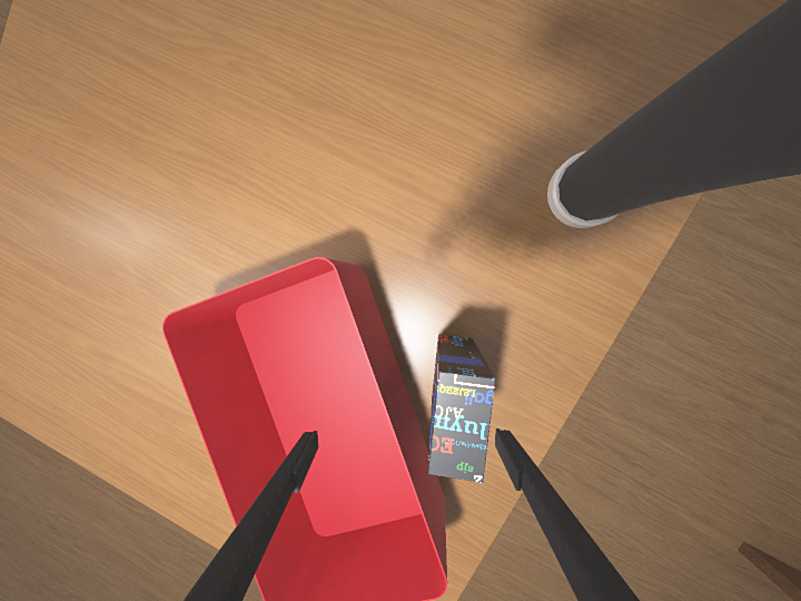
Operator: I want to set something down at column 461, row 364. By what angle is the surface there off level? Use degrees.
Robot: 90
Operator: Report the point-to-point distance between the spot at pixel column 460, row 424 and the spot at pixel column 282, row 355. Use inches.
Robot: 12
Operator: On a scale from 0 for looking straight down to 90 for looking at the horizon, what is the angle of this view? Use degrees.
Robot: 8
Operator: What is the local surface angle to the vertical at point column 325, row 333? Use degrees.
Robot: 90
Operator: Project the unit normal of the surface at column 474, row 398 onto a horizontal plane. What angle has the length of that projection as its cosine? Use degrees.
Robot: 90
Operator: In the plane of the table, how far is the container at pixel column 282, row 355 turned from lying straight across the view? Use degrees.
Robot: 71
